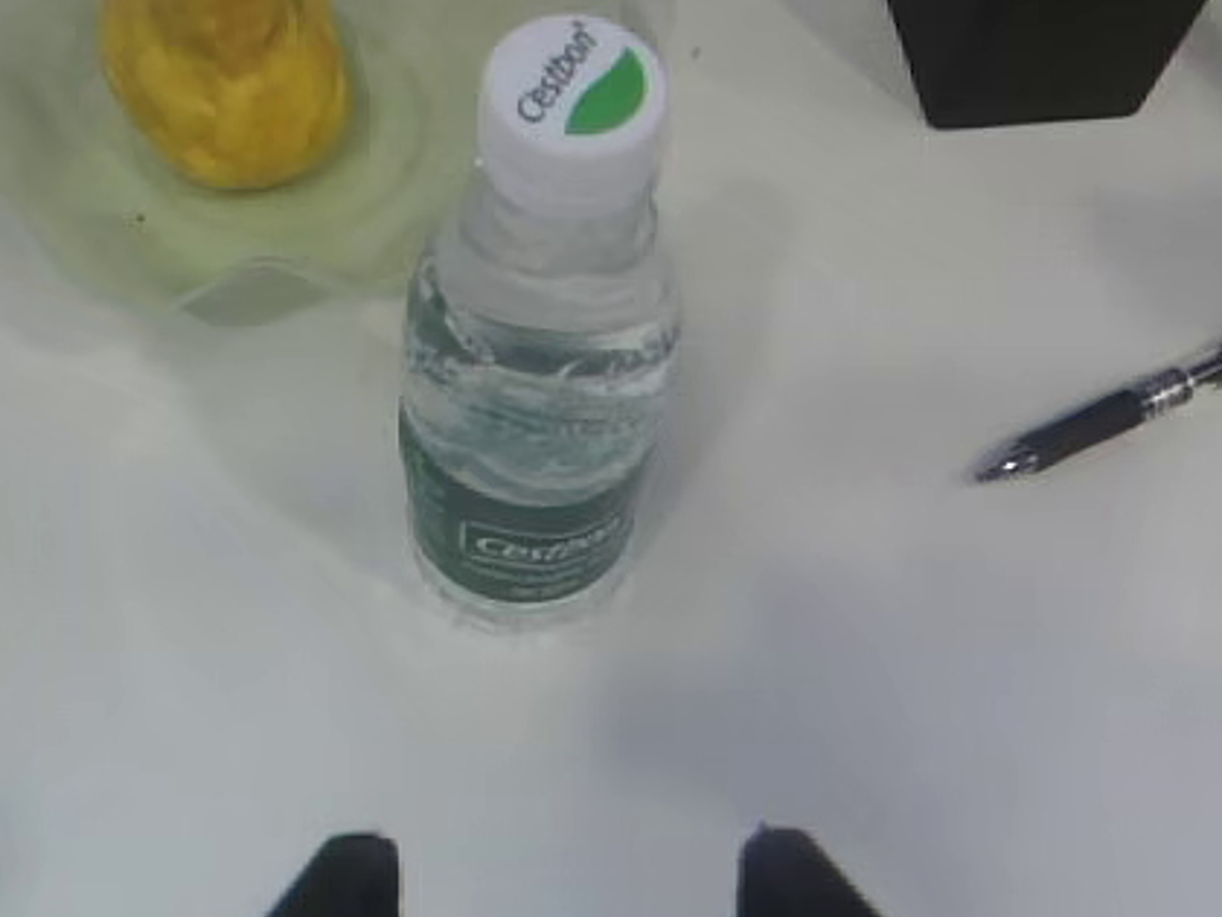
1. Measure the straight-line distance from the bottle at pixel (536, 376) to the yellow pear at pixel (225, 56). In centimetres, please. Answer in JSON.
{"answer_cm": 17.3}
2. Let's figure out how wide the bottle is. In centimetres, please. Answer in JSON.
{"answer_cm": 5.5}
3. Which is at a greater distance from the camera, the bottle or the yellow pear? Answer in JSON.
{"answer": "yellow pear"}
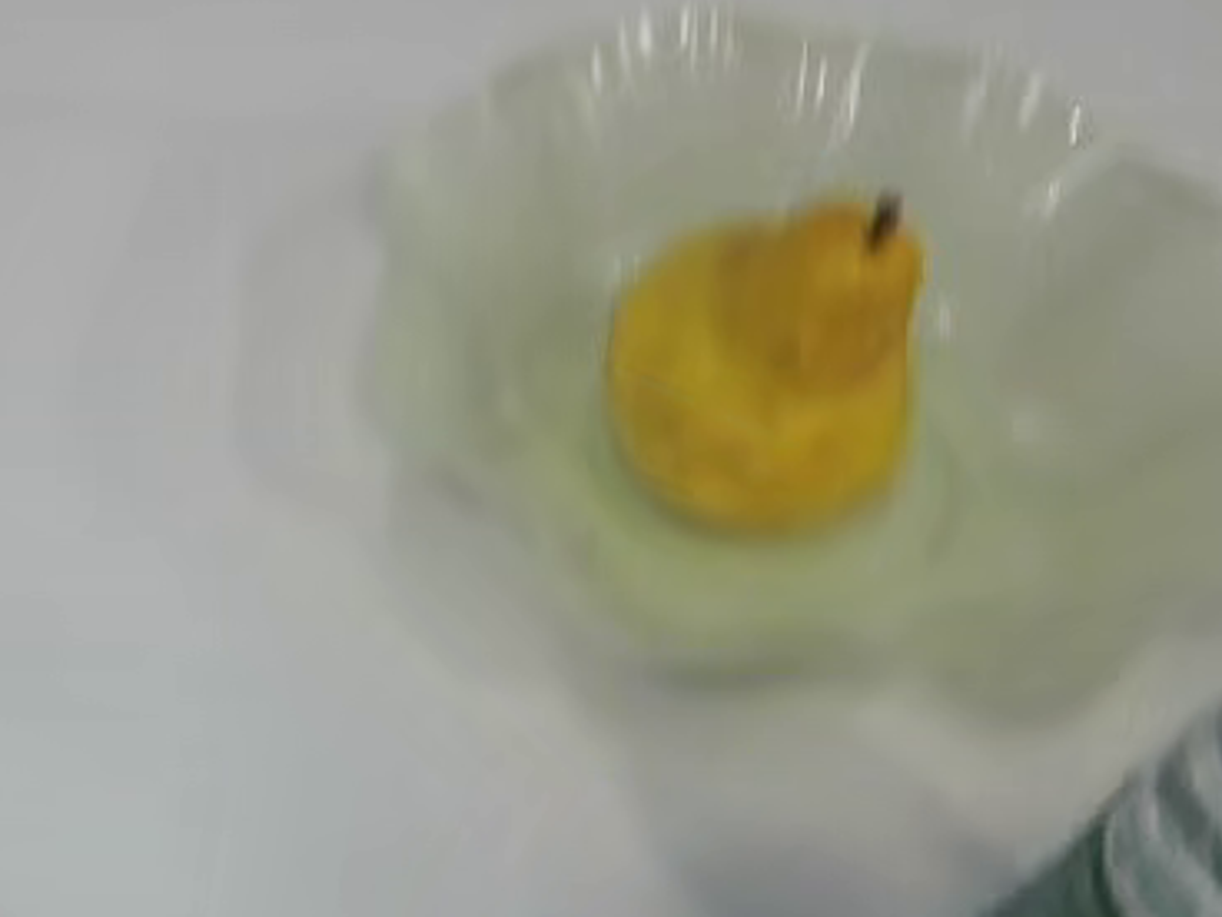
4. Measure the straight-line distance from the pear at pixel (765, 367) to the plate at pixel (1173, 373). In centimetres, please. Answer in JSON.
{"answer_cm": 11.4}
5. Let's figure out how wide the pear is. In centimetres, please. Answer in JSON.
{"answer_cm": 6.5}
